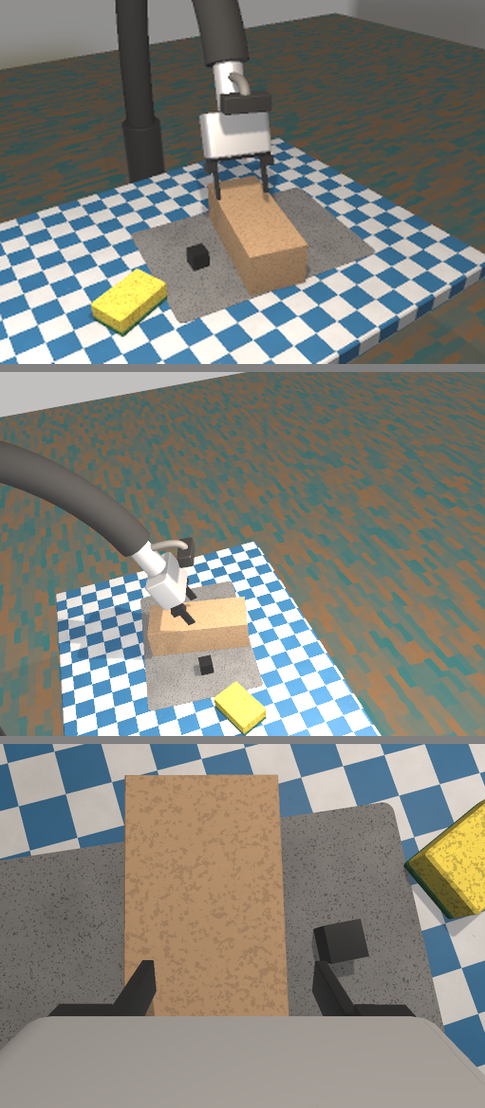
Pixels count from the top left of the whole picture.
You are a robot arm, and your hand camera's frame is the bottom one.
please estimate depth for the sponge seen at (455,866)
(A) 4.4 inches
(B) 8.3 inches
(B)
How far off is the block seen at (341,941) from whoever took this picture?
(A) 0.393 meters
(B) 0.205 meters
(B)
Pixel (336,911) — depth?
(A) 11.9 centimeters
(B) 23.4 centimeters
(B)
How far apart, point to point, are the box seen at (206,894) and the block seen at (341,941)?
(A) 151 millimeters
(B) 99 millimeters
(B)
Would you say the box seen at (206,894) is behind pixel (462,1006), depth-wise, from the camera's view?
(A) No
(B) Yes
(A)
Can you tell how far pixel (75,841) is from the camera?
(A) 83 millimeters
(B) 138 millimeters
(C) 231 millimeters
(C)
